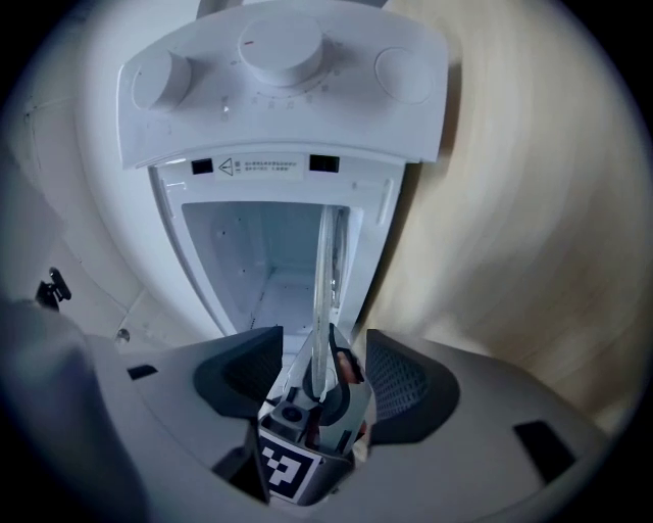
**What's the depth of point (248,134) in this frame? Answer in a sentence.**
I'd say 7.0 centimeters.

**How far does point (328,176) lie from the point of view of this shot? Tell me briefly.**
11.6 centimeters or so.

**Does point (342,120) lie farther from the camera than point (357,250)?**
no

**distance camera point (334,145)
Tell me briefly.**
Around 8.4 centimeters.

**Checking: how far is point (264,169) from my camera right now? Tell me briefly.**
10.9 centimeters.

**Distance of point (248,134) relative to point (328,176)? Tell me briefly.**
Around 6.6 centimeters, point to point.

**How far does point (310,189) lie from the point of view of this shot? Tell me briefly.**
About 12.2 centimeters from the camera.

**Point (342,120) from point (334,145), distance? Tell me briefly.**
Roughly 1.7 centimeters in a straight line.

